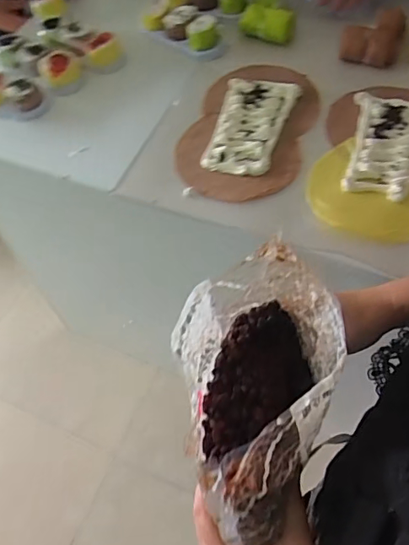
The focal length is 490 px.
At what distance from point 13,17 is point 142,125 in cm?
50.3

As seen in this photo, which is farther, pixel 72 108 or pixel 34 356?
pixel 34 356

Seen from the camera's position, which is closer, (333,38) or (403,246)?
(403,246)

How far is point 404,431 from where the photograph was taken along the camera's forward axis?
29.0cm

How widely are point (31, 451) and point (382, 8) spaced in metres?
1.604

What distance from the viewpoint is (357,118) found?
0.885 metres

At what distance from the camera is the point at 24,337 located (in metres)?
1.643

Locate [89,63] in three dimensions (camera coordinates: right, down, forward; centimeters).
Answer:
(-23.3, -42.4, 98.9)

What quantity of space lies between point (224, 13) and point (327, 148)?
0.450 m

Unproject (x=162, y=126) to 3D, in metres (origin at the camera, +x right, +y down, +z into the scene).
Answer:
(-0.079, -0.273, 0.912)

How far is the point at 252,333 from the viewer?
0.388 meters

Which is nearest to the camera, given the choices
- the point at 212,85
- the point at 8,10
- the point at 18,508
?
the point at 212,85

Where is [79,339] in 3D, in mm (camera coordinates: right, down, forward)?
(-424, 227, 1675)

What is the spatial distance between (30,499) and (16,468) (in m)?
0.106

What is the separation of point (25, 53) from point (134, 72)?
21.6cm

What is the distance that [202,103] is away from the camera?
0.918 metres

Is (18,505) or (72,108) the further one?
(18,505)

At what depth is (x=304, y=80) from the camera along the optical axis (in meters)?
0.939

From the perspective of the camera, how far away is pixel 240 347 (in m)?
0.385

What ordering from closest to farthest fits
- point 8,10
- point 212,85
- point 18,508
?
point 212,85 < point 8,10 < point 18,508

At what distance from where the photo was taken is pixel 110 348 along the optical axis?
1685mm

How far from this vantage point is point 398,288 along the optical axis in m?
0.473

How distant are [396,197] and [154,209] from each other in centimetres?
37.5
